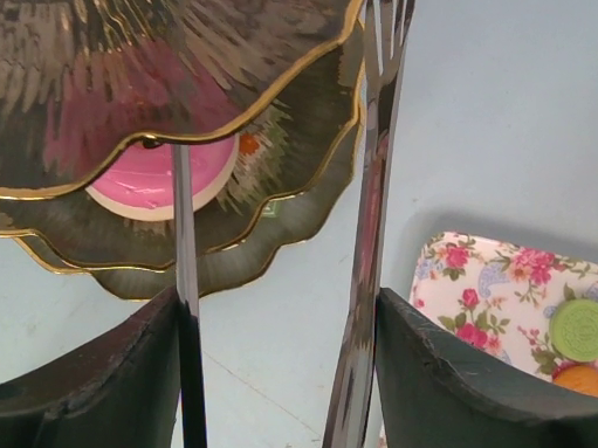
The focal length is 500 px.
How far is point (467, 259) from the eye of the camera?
0.36 m

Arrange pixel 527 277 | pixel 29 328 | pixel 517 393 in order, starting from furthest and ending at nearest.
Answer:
pixel 527 277
pixel 29 328
pixel 517 393

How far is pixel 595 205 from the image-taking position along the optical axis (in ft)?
1.24

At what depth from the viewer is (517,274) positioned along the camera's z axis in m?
0.36

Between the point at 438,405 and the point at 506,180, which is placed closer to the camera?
the point at 438,405

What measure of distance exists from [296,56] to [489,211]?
306mm

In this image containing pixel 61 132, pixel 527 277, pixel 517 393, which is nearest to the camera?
pixel 517 393

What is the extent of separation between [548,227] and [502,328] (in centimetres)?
8.2

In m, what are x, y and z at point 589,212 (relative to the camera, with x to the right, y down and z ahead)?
(0.216, -0.009, 0.376)

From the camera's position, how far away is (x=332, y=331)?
0.35 metres

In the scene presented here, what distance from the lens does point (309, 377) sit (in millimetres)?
347

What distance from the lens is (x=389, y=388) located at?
12.4 cm

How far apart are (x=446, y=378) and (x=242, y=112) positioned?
0.06m

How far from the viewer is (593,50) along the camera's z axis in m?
0.39

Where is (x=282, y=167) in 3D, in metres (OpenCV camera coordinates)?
(-0.007, -0.024, 0.217)

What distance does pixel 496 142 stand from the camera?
1.223ft

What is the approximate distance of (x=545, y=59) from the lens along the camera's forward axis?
38.1 centimetres

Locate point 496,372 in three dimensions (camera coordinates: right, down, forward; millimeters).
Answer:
(34, 26, 87)

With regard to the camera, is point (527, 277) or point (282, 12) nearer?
point (282, 12)

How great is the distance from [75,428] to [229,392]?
11.38 inches

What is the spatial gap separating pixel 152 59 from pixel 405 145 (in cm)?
28.7

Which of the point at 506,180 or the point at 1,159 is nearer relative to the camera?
the point at 1,159

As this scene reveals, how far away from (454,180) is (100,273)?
0.25 m
